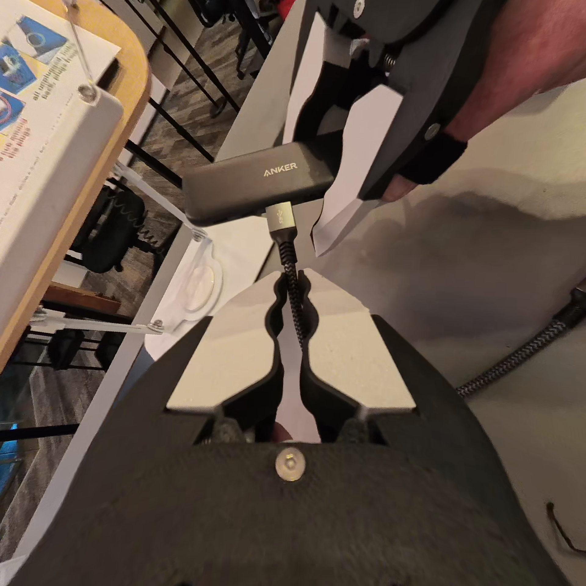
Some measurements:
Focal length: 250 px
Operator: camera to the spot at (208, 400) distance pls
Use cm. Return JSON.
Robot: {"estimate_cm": 6.4}
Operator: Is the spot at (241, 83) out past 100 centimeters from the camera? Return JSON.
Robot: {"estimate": true}
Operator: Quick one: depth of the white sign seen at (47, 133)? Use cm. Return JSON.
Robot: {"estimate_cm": 17.0}
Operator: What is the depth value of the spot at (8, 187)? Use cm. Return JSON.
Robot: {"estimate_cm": 16.6}
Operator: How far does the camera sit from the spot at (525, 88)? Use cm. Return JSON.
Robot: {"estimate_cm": 8.8}
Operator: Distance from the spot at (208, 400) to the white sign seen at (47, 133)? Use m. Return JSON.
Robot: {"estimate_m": 0.229}
